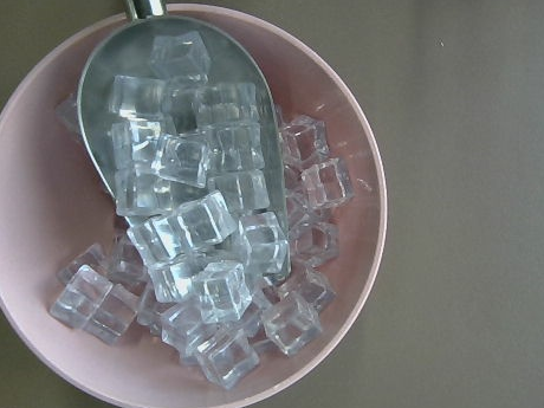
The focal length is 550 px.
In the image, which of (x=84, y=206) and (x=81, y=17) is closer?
(x=84, y=206)

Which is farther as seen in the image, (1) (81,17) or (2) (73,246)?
(1) (81,17)

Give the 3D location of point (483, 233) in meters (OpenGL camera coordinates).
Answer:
(0.138, -0.019, -0.355)

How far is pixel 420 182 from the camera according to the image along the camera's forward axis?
1.173ft

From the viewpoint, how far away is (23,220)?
0.961 ft

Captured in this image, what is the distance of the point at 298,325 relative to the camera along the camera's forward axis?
281 mm

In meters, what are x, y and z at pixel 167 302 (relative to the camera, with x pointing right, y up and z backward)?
(-0.053, -0.050, -0.280)

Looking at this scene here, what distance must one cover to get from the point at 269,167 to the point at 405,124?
0.13 metres

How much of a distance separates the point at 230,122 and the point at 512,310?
0.22m

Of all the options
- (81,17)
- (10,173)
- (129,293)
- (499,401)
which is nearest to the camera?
(10,173)

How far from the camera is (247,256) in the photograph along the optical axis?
27.0 cm

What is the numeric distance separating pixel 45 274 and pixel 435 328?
0.24 m

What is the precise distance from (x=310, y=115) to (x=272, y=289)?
101 millimetres

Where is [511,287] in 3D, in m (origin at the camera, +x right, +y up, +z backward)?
(0.156, -0.055, -0.352)

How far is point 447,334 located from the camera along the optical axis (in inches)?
13.88

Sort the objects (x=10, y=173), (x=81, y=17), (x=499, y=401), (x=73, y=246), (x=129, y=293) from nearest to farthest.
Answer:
(x=10, y=173)
(x=129, y=293)
(x=73, y=246)
(x=499, y=401)
(x=81, y=17)

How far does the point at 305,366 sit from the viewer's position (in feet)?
0.86

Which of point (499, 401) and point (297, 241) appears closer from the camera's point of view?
point (297, 241)

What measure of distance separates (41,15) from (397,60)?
241 mm

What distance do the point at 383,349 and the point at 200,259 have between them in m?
0.15

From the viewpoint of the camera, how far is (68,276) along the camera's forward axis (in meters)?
0.31

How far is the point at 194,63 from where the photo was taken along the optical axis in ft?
0.90

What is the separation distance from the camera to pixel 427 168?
1.174 ft
